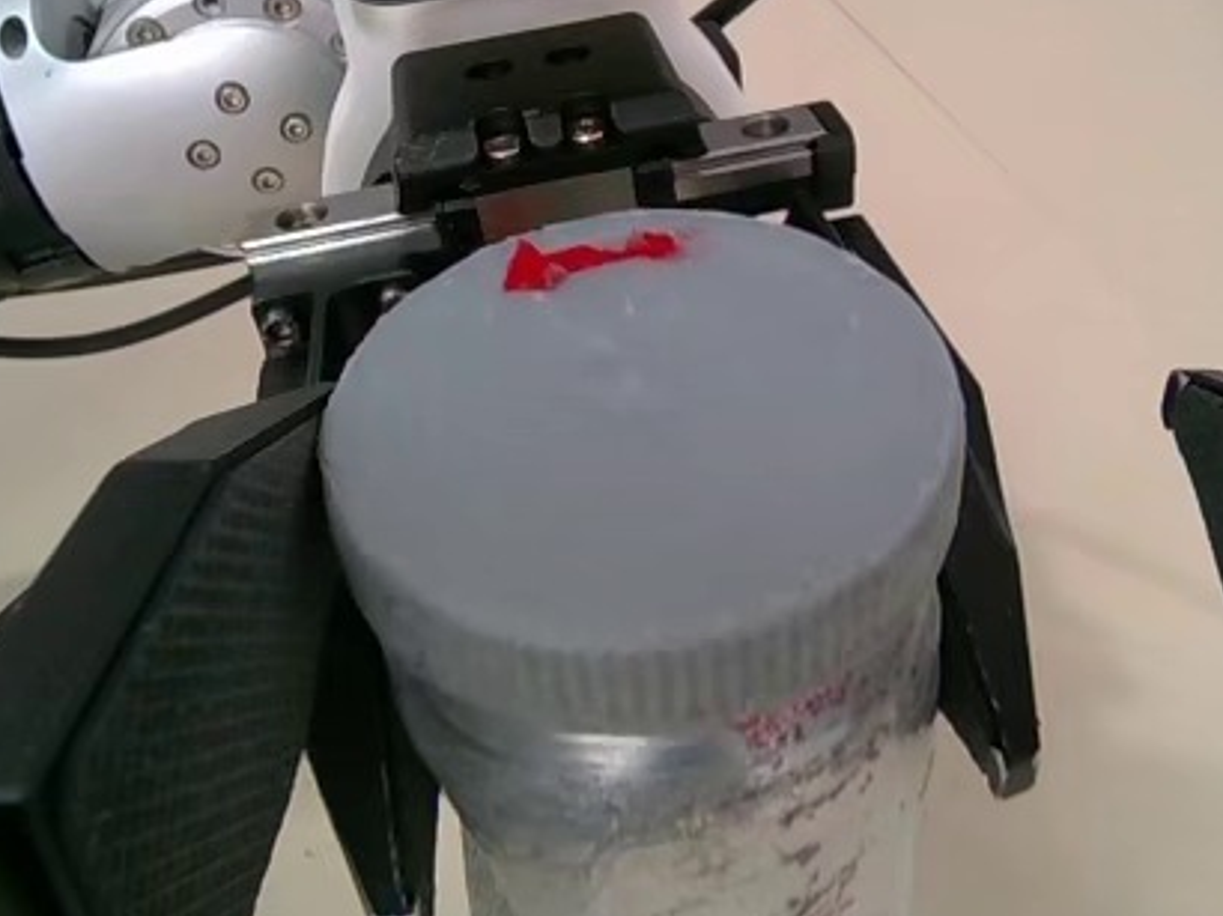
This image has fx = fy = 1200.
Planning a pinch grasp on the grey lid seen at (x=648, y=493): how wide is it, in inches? 1.8 inches
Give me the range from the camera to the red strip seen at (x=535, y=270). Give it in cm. 10.3 centimetres
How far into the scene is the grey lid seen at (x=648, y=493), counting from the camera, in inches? 3.2 inches
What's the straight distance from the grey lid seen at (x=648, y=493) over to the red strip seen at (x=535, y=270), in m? 0.028 metres
